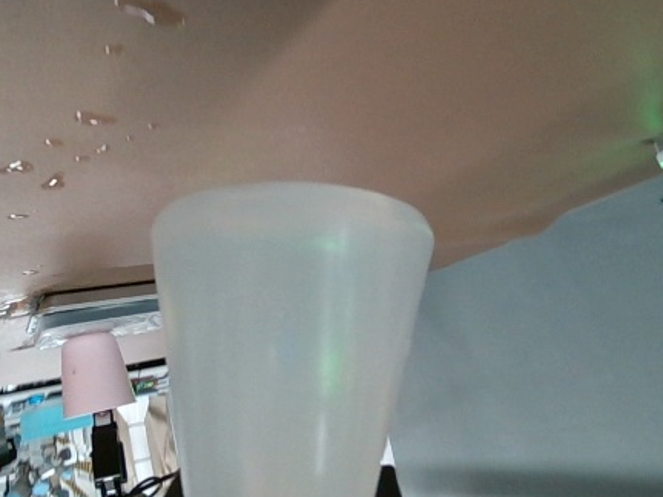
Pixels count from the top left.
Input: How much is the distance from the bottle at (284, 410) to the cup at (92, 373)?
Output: Around 55.0 centimeters
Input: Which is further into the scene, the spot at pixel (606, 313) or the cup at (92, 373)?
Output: The spot at pixel (606, 313)
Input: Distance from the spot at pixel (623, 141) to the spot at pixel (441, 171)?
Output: Around 17.3 centimeters
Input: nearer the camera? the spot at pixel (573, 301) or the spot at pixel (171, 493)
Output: The spot at pixel (171, 493)
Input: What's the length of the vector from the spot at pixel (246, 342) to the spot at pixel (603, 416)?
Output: Around 157.1 centimeters
